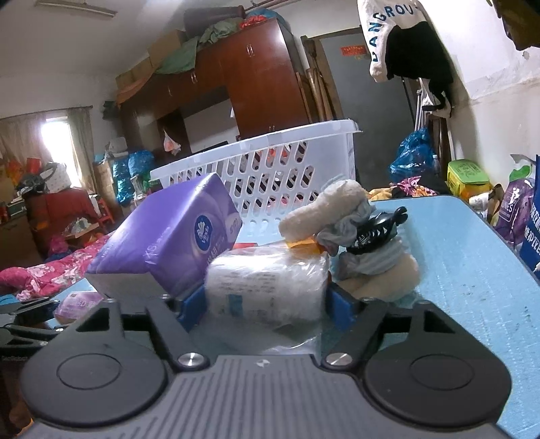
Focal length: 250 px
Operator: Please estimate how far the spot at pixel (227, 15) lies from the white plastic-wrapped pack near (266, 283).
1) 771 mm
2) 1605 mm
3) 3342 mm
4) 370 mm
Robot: 3)
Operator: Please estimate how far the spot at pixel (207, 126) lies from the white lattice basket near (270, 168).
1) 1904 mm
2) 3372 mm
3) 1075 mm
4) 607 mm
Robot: 2)
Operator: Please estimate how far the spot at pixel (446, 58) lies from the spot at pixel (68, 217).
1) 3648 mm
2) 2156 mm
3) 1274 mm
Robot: 1)
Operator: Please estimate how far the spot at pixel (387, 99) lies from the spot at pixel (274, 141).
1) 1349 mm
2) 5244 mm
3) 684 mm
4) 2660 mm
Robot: 4)
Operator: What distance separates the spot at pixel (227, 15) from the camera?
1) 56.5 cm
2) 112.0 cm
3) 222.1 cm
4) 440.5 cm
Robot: 3)
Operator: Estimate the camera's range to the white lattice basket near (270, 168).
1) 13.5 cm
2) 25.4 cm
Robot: 2)
